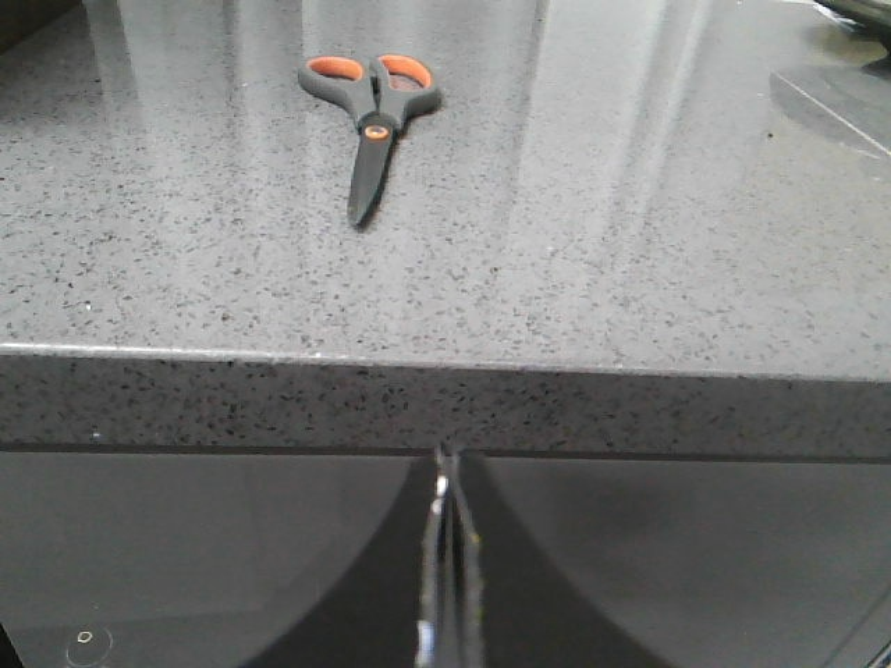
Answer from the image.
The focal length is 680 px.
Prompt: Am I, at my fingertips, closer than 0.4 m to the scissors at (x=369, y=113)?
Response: yes

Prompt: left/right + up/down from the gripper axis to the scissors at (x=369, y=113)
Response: left by 0.038 m, up by 0.047 m

